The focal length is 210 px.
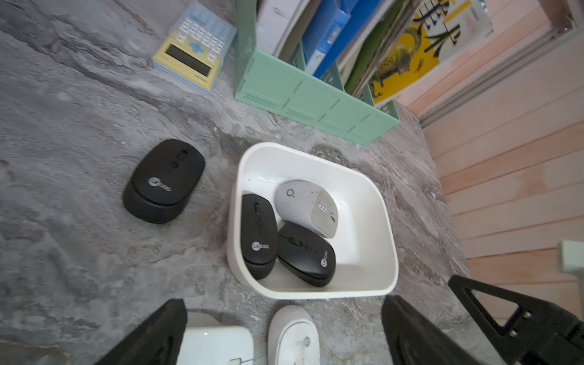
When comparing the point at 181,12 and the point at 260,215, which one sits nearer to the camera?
the point at 260,215

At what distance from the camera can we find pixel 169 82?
0.287 metres

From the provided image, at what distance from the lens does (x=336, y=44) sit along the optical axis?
1.025ft

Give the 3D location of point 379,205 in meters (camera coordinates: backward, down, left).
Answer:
(-0.333, 0.034, -0.136)

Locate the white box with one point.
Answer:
(313, 292)

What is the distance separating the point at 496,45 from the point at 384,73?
43.9 cm

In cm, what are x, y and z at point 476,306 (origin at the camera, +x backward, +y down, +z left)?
(-23.7, 12.7, -20.1)

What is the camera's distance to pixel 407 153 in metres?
0.612

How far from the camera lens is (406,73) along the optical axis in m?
0.400

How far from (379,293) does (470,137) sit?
0.646m

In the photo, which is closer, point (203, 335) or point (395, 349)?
point (395, 349)

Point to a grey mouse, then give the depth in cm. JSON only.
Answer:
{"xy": [309, 207], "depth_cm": 29.0}

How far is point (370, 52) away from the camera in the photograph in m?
0.343

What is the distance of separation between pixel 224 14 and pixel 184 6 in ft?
0.248

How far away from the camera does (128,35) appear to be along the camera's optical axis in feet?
0.918

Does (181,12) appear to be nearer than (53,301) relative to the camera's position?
No

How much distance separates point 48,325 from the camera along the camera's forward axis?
0.153 m

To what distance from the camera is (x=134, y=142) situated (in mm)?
235

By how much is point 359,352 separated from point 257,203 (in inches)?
9.47
